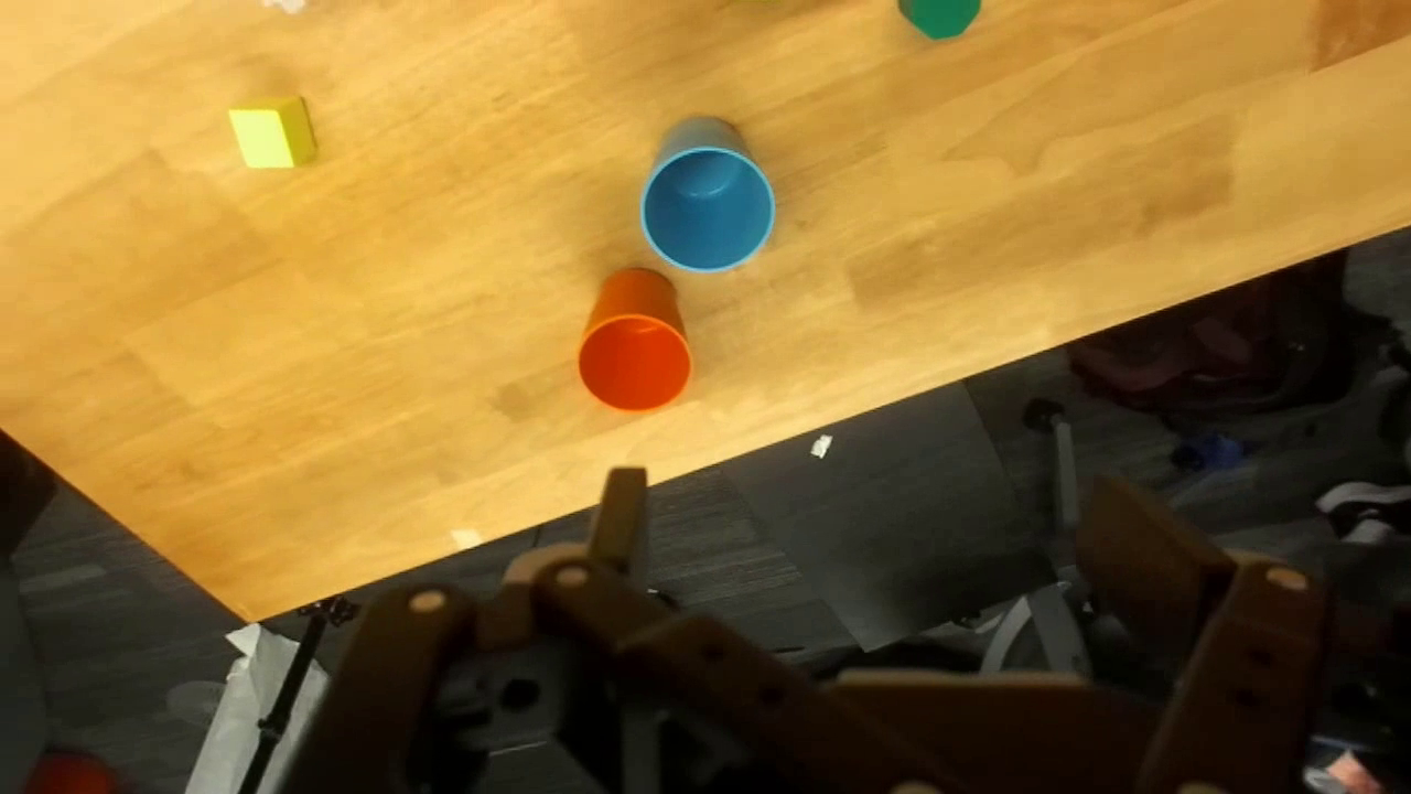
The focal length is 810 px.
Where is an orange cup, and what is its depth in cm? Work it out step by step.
Position in the image: (634, 351)
Opposite edges: (634, 268), (634, 411)
Apparent size = 411 − 268 = 143 px
Actual size ≈ 9.9 cm
Distance = focal length × actual size / apparent size = 810 × 9.9 / 143 = 56.1 cm
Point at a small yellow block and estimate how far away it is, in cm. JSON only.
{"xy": [271, 119], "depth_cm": 47.1}
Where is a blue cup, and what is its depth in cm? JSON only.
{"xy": [708, 196], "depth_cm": 53.1}
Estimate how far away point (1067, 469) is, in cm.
151.6
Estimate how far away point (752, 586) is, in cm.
188.4
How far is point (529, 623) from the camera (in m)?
0.11
